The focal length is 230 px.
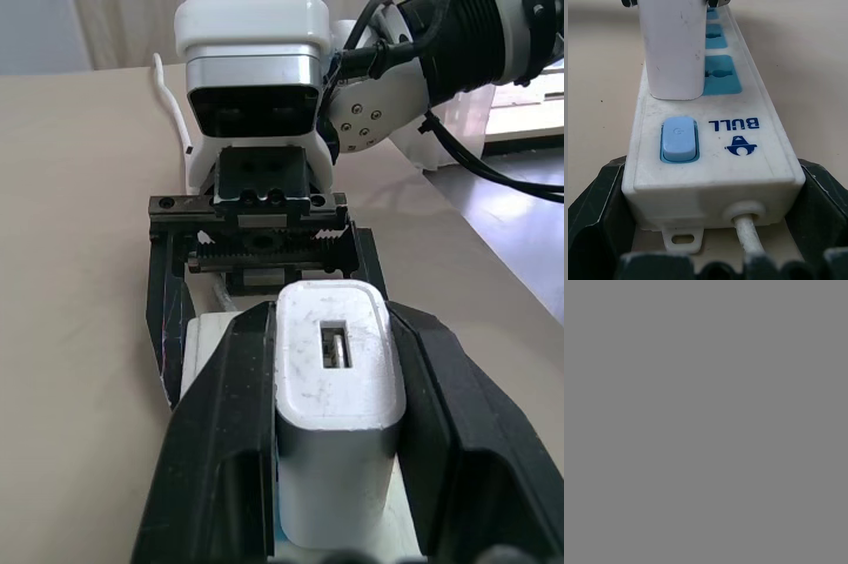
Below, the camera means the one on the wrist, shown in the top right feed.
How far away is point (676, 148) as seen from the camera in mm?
72

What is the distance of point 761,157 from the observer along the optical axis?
0.246 ft

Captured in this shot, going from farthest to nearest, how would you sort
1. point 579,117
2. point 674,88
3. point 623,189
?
point 579,117 → point 674,88 → point 623,189

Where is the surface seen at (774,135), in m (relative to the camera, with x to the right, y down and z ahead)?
(0.023, -0.002, 0.082)

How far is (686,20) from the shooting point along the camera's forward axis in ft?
0.239

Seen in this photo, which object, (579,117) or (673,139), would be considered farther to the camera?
(579,117)

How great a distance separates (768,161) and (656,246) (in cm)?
5.5

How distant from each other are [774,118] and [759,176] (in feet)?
0.090

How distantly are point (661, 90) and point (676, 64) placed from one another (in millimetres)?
12

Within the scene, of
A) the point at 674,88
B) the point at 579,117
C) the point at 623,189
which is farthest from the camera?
the point at 579,117

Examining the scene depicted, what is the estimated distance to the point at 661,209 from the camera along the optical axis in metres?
0.073

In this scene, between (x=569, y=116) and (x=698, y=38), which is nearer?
(x=698, y=38)

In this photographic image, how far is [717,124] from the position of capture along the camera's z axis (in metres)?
0.085

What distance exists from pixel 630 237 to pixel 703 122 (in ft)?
0.150

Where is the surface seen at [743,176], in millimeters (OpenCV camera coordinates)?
(10, 11, 70)

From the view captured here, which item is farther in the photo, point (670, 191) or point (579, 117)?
point (579, 117)

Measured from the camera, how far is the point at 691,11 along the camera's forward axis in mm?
72

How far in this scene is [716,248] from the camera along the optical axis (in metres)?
0.089

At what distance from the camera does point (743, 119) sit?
0.087m

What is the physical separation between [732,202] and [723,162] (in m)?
0.013

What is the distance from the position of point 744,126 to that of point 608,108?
90 millimetres

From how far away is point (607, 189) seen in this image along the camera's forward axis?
0.208 feet

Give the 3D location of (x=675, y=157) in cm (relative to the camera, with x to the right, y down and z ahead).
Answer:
(-1.0, 0.5, 7.2)
